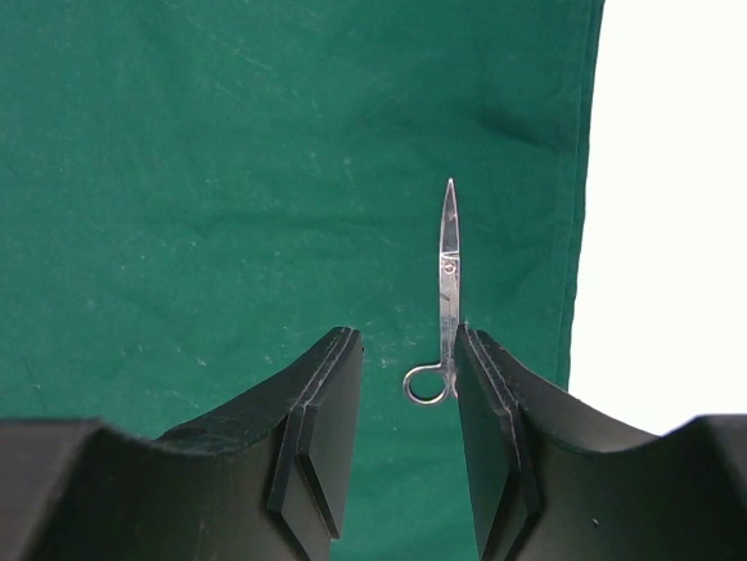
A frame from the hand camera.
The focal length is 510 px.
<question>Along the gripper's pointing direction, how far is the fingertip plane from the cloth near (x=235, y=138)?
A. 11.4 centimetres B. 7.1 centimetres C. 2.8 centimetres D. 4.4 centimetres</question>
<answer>A</answer>
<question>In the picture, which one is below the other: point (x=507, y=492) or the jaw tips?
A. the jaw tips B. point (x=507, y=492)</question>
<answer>B</answer>
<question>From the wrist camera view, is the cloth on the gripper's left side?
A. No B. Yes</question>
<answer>B</answer>
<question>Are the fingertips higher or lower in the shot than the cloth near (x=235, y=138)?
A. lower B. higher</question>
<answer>A</answer>
